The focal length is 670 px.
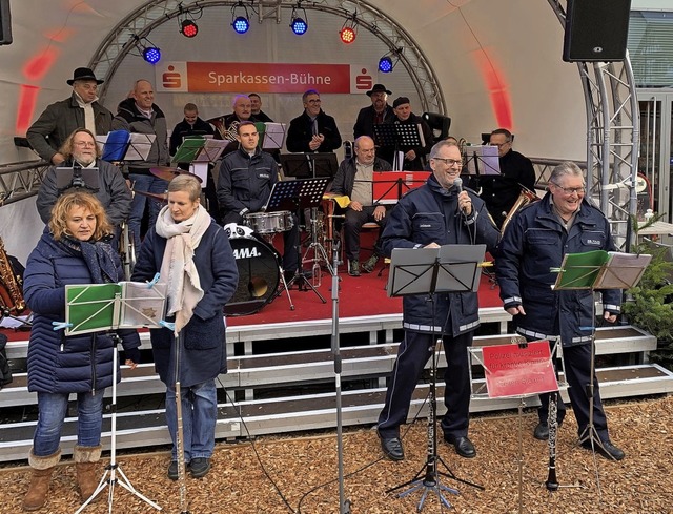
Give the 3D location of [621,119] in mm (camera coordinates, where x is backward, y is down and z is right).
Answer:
(-7016, -1445, 2996)

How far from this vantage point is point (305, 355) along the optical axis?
546cm

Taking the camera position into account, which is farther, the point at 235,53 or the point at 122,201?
the point at 235,53

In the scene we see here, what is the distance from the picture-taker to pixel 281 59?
12547mm

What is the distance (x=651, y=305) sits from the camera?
5.97 meters

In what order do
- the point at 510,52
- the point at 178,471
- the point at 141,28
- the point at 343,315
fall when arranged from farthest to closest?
the point at 141,28, the point at 510,52, the point at 343,315, the point at 178,471

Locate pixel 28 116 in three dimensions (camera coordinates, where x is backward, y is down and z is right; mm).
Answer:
(-8648, -1823, -3979)

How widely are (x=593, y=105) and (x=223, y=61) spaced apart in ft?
24.6

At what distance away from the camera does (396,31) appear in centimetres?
1255

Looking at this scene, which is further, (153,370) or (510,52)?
(510,52)

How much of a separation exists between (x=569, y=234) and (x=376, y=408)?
190 centimetres

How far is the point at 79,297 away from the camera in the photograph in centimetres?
340

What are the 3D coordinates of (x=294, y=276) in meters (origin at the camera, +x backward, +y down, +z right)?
(-7.00, 0.21, -0.43)

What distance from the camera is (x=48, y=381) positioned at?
12.6 feet

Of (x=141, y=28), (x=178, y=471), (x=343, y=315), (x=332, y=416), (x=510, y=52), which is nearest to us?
(x=178, y=471)

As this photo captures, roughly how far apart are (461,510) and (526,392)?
88cm

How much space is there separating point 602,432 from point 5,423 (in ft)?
14.5

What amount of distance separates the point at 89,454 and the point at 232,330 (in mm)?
1621

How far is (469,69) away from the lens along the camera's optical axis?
11305 mm

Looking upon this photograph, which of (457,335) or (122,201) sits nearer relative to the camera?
(457,335)

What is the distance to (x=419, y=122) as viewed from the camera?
29.7ft

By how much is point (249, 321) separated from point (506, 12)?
6079 mm

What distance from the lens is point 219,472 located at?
446cm
